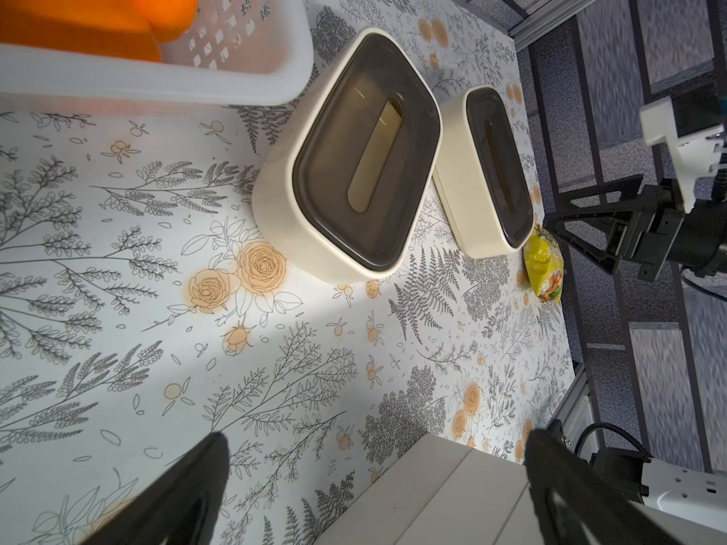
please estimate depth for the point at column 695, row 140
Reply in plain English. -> The point at column 695, row 140 sits about 239 millimeters away.
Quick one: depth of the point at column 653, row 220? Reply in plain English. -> 258 millimeters from the camera.
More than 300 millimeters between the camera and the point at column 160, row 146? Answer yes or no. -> no
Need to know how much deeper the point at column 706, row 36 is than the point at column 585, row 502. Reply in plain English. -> It's 421 millimeters farther away.
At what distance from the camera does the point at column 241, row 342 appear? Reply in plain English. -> Around 230 millimeters.
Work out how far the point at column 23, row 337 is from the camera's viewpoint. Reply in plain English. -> Somewhere near 163 millimeters.
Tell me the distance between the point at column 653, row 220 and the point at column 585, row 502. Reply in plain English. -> It's about 294 millimeters.
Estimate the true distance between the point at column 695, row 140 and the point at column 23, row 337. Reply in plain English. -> My estimate is 469 millimeters.
